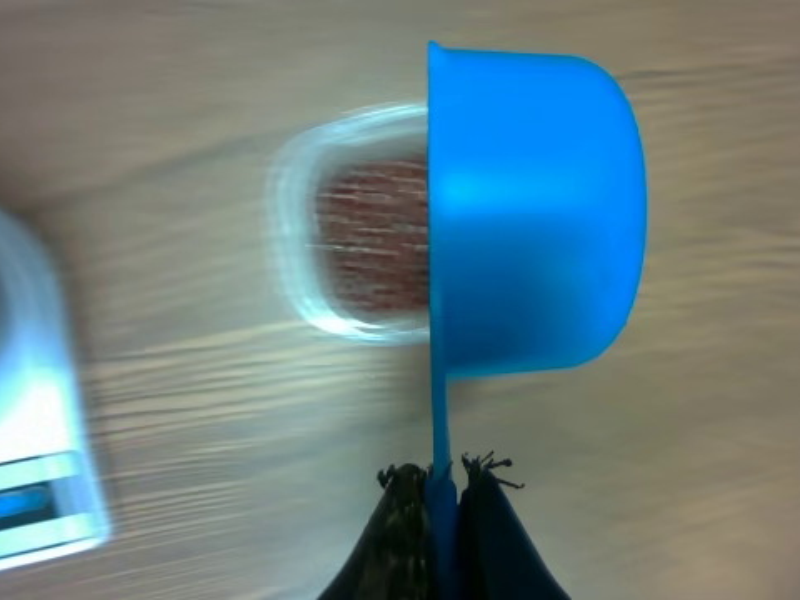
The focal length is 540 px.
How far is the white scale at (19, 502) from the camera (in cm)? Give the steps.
Real span ≈ 19.3 cm
Edge pixels: (20, 227), (20, 564)
Span in pixels = 564 - 227 = 337 px
Depth = focal length · real span / span in pixels = 540 · 19.3 / 337 = 30.9 cm
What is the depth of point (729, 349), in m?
0.376
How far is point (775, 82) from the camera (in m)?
0.379
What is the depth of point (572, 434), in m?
0.362
